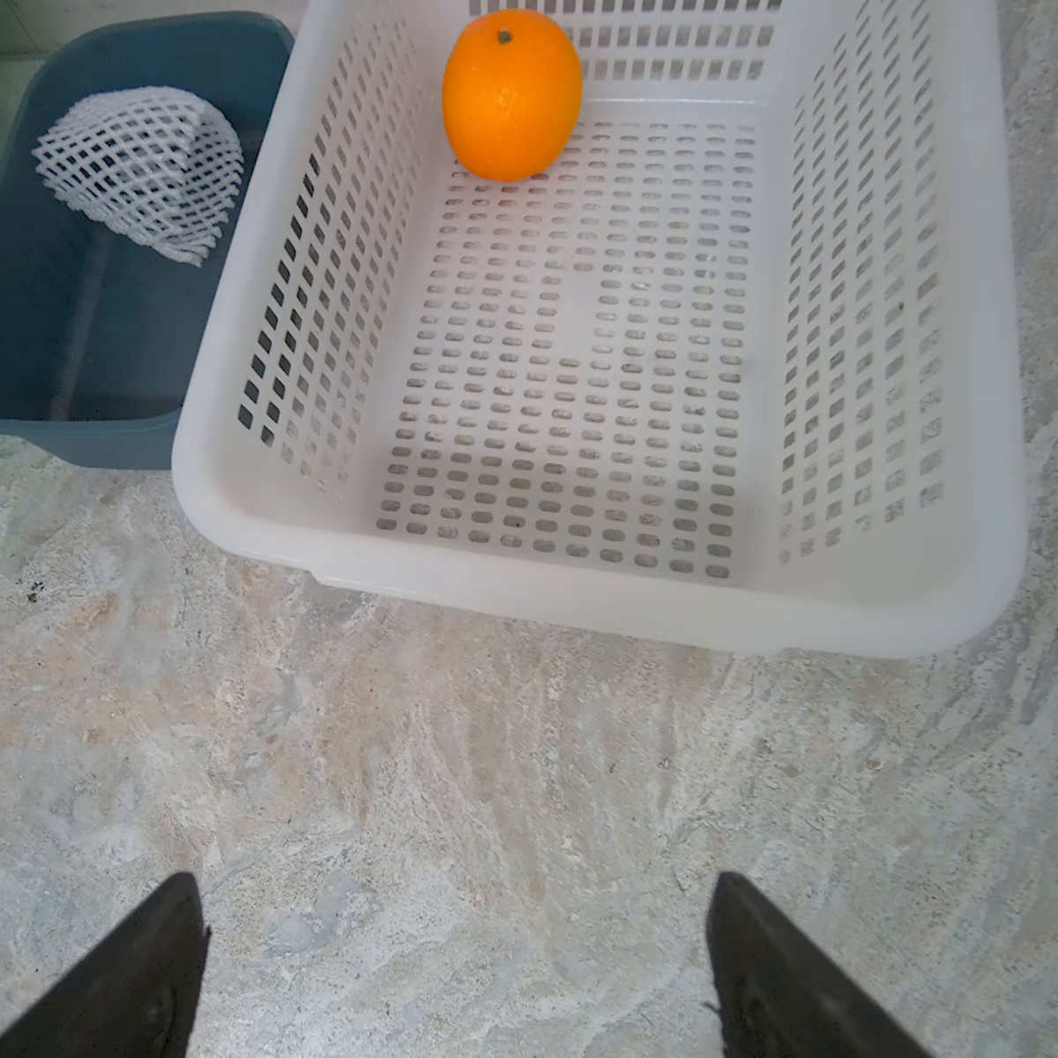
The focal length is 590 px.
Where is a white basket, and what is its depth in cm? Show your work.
Position in the image: (635, 594)
Opposite edges: (205, 329), (1017, 329)
Apparent size = 1017 − 205 = 812 px
True size ≈ 26.7 cm
Distance = focal length × true size ÷ apparent size = 590 × 26.7 ÷ 812 = 19.4 cm
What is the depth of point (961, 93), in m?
0.207
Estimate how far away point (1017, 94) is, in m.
0.327
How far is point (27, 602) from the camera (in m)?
0.325
